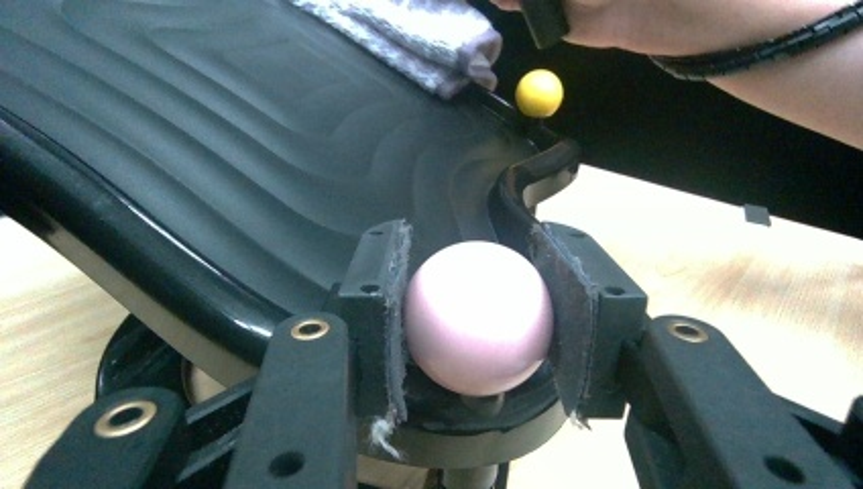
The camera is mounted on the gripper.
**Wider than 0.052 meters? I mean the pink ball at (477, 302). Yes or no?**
No

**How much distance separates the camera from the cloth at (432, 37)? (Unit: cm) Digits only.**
28.5

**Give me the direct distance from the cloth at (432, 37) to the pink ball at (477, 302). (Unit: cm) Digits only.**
24.4

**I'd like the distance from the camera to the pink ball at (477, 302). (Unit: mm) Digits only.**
90

